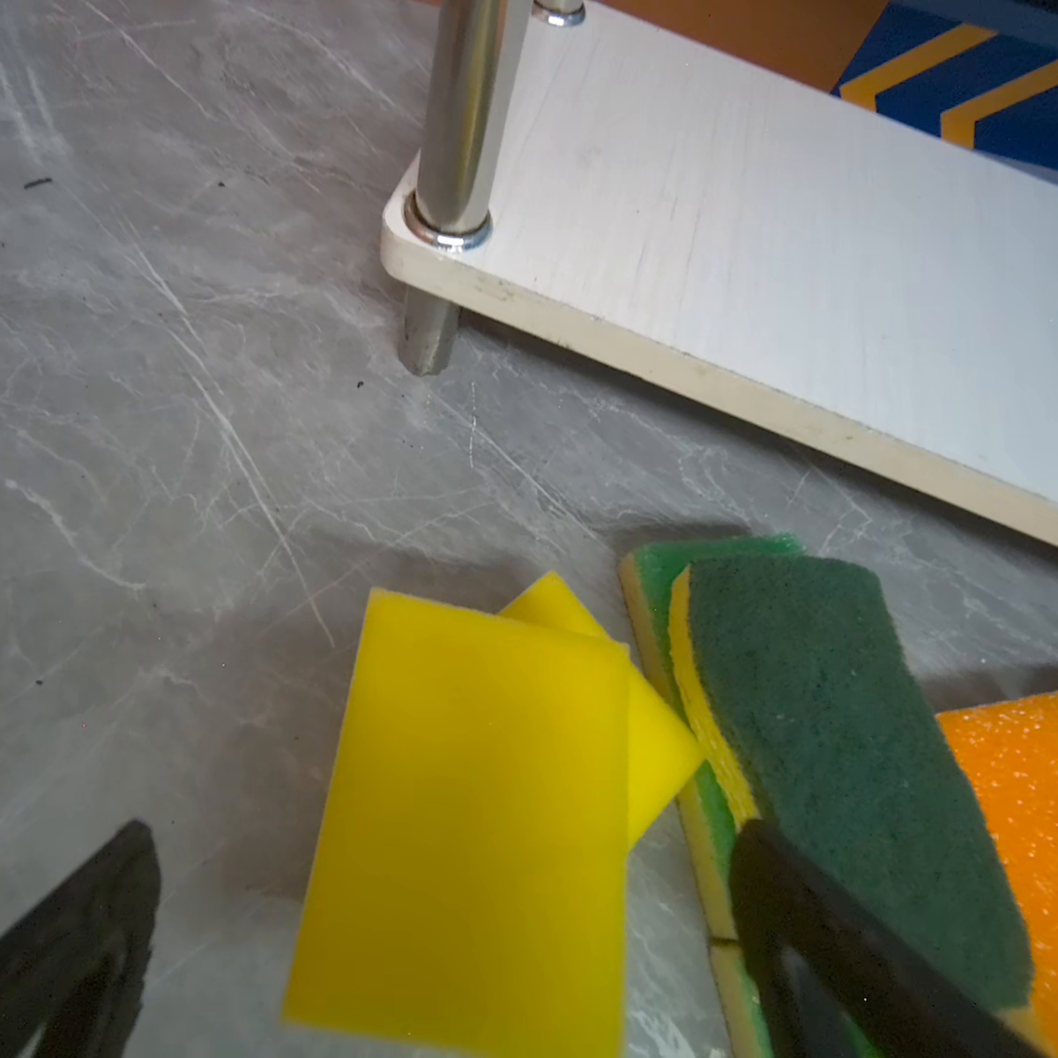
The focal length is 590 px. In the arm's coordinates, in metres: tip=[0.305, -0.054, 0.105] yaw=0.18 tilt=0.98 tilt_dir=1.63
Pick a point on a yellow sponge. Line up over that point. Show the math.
Yellow sponge: pixel (475, 826)
Going straight down, the gripper lands at: (407, 865)
Error right in the picture ≈ 0.016 m
Error up in the picture ≈ 0.007 m
Picture right, in the arm's axes = (cos(yaw), sin(yaw)) = (cos(0.18), sin(0.18)) = (0.984, 0.179)
Picture up, in the arm's axes = (-sin(yaw), cos(yaw)) = (-0.179, 0.984)
Move = error right × picture right + error up × picture up = 0.016 × (0.984, 0.179) + 0.007 × (-0.179, 0.984) = (0.014, 0.010) m
Goal = tip + move = (0.305, -0.054) + (0.014, 0.010) = (0.319, -0.044) m
Length of the move = √(0.014² + 0.010²) = 0.017 m
Lined up before moving (within 0.02 m)? 0.017 < 0.02, so yes
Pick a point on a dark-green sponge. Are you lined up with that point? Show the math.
Dark-green sponge: pixel (841, 760)
Going straight down, the gripper lands at: (407, 865)
Error right in the picture ≈ 0.121 m
Error up in the picture ≈ 0.023 m
Picture right, in the arm's axes = (cos(yaw), sin(yaw)) = (cos(0.18), sin(0.18)) = (0.984, 0.179)
Picture up, in the arm's axes = (-sin(yaw), cos(yaw)) = (-0.179, 0.984)
Move = error right × picture right + error up × picture up = 0.121 × (0.984, 0.179) + 0.023 × (-0.179, 0.984) = (0.115, 0.044) m
Goal = tip + move = (0.305, -0.054) + (0.115, 0.044) = (0.420, -0.010) m
Length of the move = √(0.115² + 0.044²) = 0.123 m
Lined up (within 0.02 m)? 0.123 ≥ 0.02, so no
